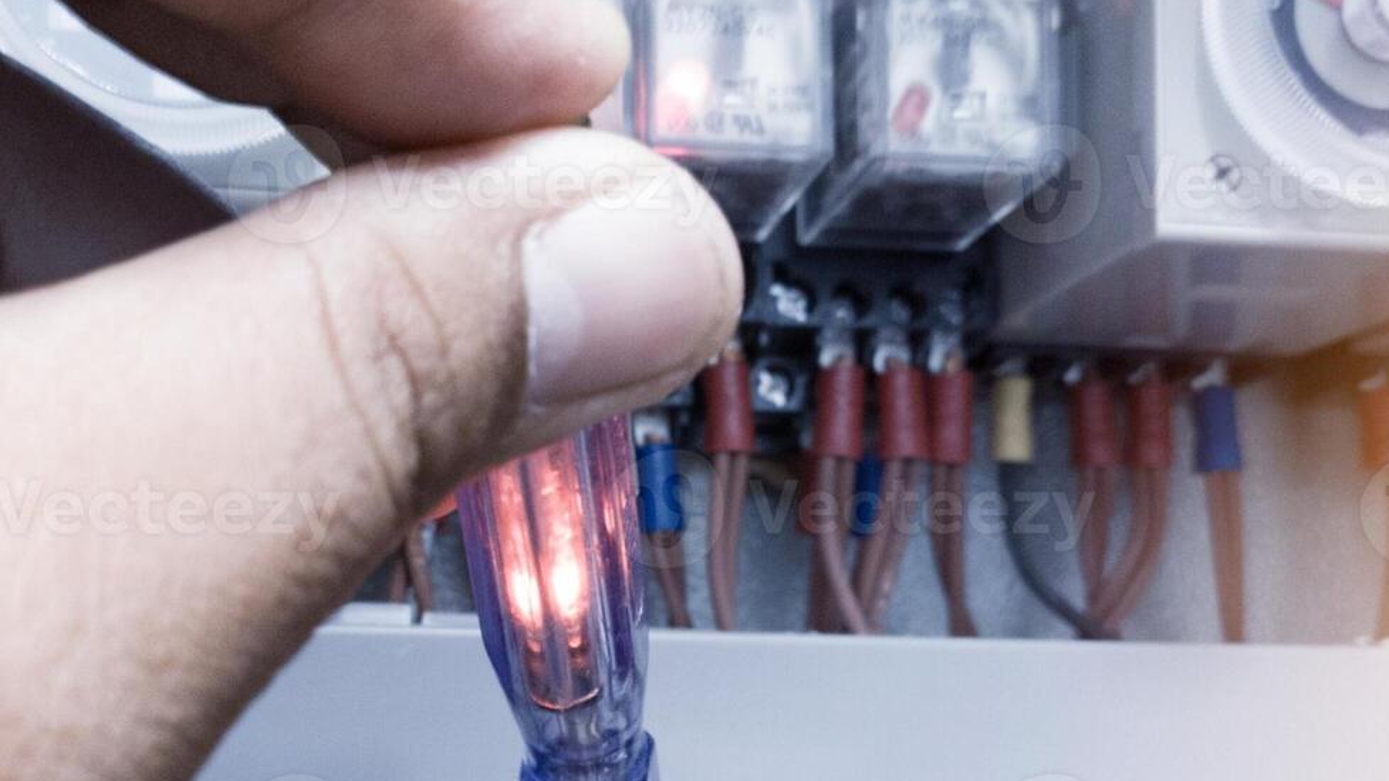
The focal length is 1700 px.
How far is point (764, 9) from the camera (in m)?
0.167
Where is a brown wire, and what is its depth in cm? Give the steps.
Pixel: (834, 557)
Edges: (827, 457), (854, 634)
Size in pixels = √((854 - 827)² + (634 - 457)²) = 179 px
Actual size ≈ 1.9 cm
Depth = focal length · actual size / size in pixels = 1700 · 1.9 / 179 = 18.0 cm
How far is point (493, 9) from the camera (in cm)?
9.4
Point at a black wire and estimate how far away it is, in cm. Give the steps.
Pixel: (1036, 570)
Edges: (1000, 463), (1082, 639)
Size in pixels = √((1082 - 1000)² + (639 - 463)²) = 194 px
Actual size ≈ 2.3 cm
Depth = focal length · actual size / size in pixels = 1700 · 2.3 / 194 = 20.2 cm
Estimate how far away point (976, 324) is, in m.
0.194
